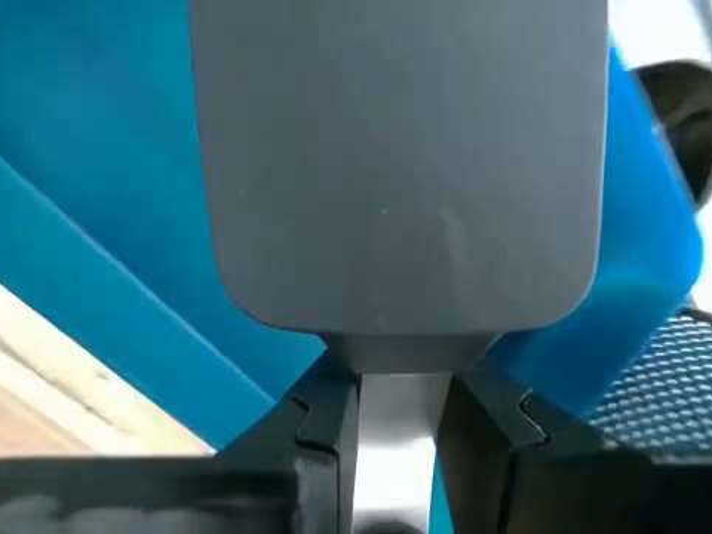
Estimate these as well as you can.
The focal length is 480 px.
Along the camera's viewing axis, the flat grey blade at <396, 165> is 0.066 m out.
From the lens, point <473, 300> is about 0.070 m away.
Point <180, 199> sits 0.183 m from the camera.
Between point <88, 276> and the flat grey blade at <396, 165>, the distance is 0.148 m.
Between point <135, 200> and point <564, 426>, the greater distance from the camera belongs to point <135, 200>.
Point <180, 199> and point <135, 200> are 0.016 m apart.
Point <33, 212> has a depth from the camera of 0.163 m.
Point <321, 362> appears at a camera distance of 0.087 m.
